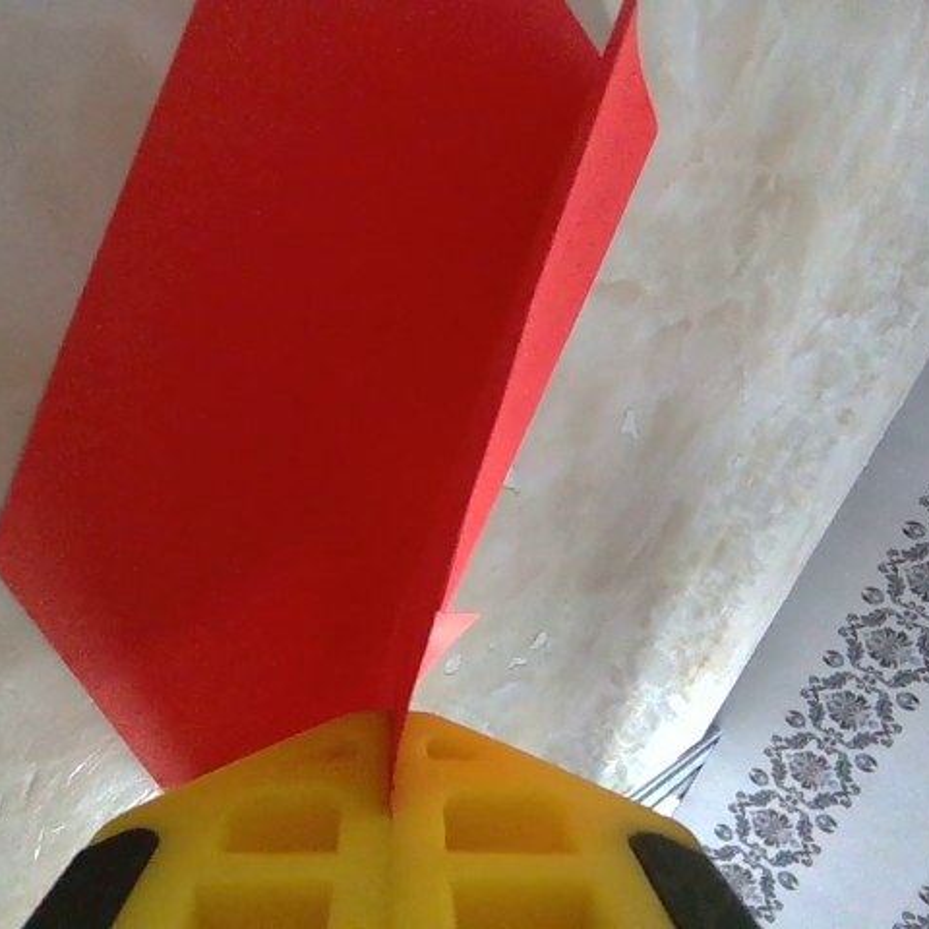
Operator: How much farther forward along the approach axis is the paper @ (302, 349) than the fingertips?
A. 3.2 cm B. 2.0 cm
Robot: A
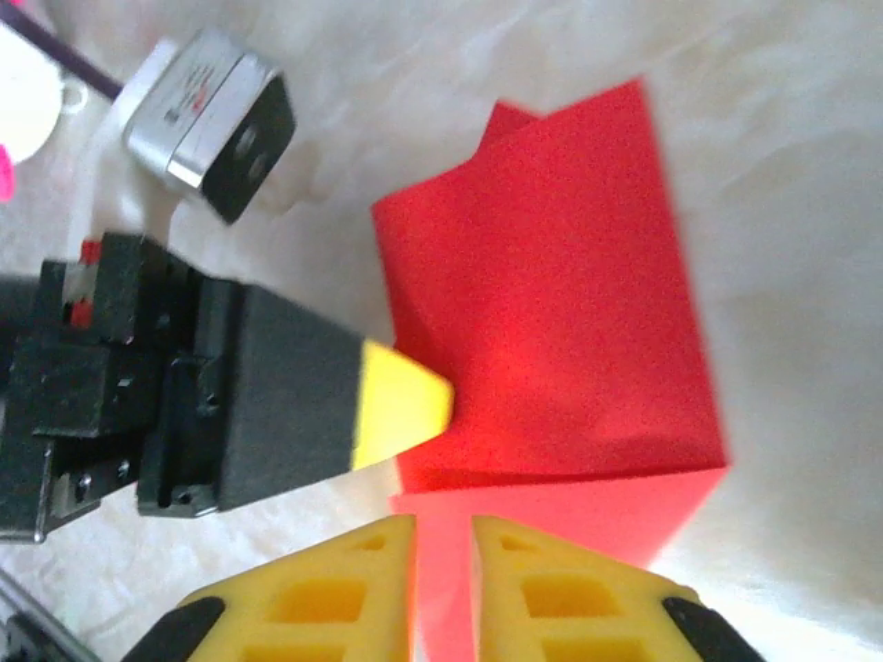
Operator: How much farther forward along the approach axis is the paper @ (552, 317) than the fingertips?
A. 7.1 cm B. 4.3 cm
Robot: A
